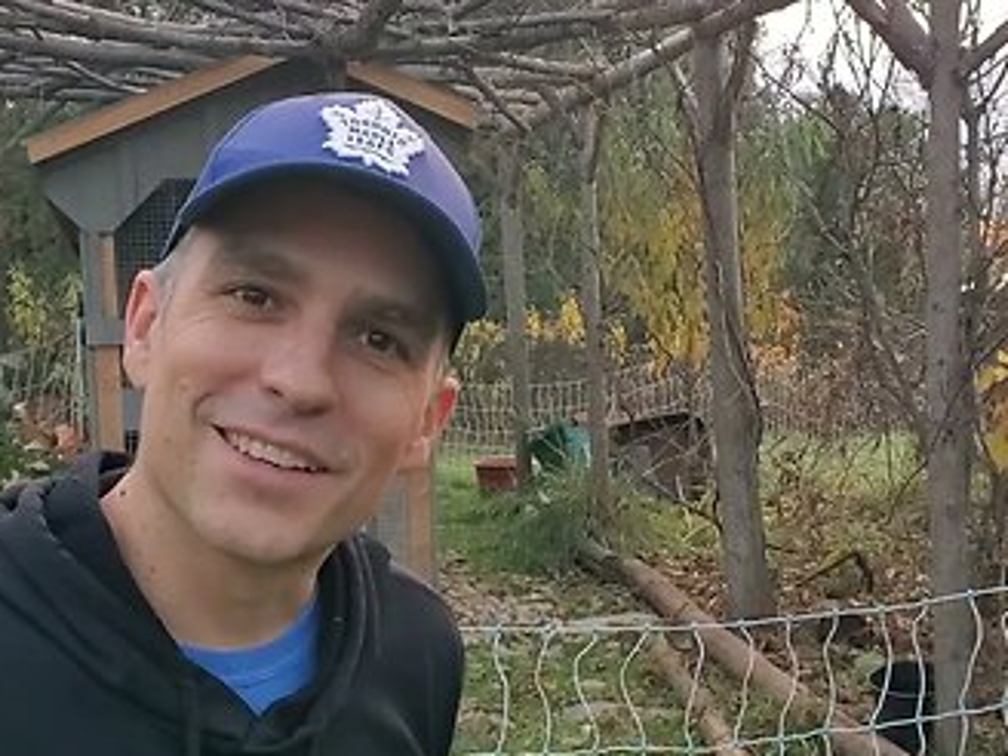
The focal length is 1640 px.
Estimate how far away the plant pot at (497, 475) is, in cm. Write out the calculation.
Edge pixels: (475, 474), (516, 474)
Physical size ≈ 27.4 cm
Size in the image = 516 - 475 = 41 px
Distance from the camera = focal length * physical size / size in the image = 1640 * 27.4 / 41 = 1096.0 cm
